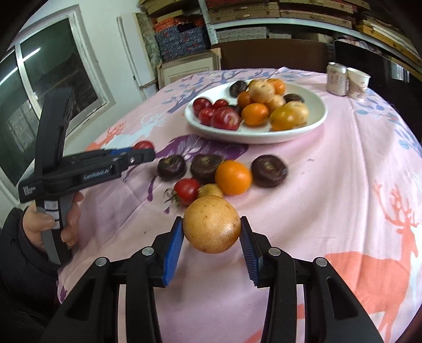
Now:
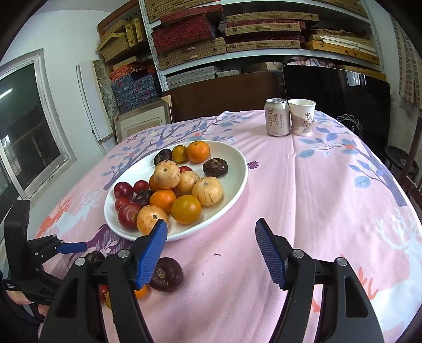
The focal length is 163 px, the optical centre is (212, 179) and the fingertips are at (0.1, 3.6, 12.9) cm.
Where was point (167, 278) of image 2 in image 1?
[277, 169]
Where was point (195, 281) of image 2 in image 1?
[297, 178]
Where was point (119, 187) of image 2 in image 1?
[200, 101]
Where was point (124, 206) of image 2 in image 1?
[218, 111]
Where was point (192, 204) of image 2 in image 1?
[289, 115]
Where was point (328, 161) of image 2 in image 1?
[379, 122]
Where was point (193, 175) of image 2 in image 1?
[281, 99]
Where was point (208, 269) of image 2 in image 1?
[306, 170]
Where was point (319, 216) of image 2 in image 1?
[378, 152]
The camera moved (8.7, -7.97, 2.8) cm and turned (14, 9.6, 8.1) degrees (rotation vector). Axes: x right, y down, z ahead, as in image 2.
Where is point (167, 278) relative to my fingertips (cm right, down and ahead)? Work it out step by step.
In image 1: (277, 169)
Lens distortion: too large to triangulate
Estimated depth ≈ 14.1 cm
Right of the camera ≈ -4.6 cm
Down from the camera ≈ 10.1 cm
Offset = (right, down, depth) − fingertips = (-4.6, 10.1, 14.1) − (0.1, 3.6, 12.9) = (-4.7, 6.5, 1.2) cm
Between the fingers? no
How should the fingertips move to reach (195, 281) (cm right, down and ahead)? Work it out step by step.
In image 1: (297, 178)
Lens distortion: too large to triangulate
Estimated depth ≈ 15.0 cm
Right of the camera ≈ -1.8 cm
Down from the camera ≈ 10.9 cm
Offset = (right, down, depth) − fingertips = (-1.8, 10.9, 15.0) − (0.1, 3.6, 12.9) = (-1.9, 7.3, 2.1) cm
Between the fingers? no
